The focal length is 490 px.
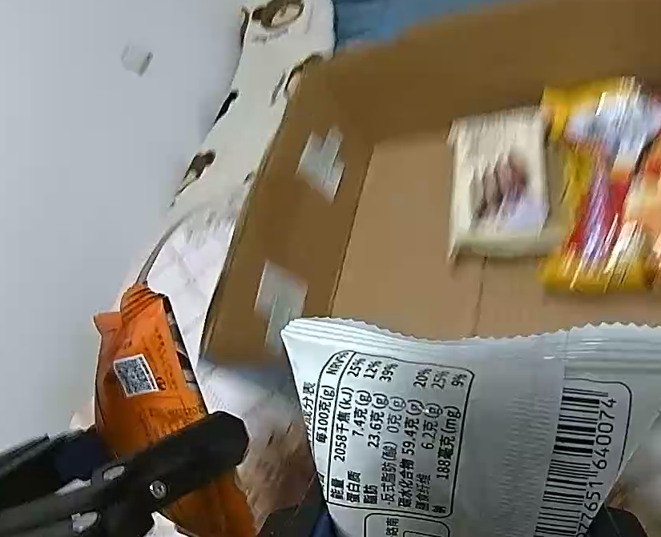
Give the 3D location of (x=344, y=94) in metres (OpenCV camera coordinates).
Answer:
(0.006, -0.152, 0.415)

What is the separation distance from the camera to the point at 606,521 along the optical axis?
7.5 cm

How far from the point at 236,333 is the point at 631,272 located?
0.833 ft

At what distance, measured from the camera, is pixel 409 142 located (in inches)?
16.85

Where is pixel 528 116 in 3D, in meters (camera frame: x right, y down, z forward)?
(0.138, -0.115, 0.330)

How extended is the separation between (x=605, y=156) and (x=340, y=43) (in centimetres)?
122.3

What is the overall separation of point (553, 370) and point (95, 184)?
1292 millimetres

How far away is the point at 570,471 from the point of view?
0.076 m

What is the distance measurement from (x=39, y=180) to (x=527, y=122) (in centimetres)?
112.9

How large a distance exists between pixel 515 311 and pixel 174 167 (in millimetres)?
1223

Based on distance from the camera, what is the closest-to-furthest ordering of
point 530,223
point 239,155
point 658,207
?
point 658,207 < point 530,223 < point 239,155

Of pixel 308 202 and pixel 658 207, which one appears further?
pixel 308 202

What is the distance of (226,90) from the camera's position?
57.62 inches

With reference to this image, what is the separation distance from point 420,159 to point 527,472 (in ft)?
1.183

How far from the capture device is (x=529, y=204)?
0.302 metres

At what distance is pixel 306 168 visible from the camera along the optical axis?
15.89 inches

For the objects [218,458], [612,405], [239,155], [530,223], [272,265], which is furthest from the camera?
[239,155]

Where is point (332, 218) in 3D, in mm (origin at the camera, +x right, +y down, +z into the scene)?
(1, -42, 418)

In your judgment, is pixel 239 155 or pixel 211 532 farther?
pixel 239 155

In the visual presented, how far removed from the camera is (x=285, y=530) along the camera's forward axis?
8.6 centimetres

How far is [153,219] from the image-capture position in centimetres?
128.5

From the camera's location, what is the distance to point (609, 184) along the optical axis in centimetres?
26.5

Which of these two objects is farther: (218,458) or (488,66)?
(488,66)
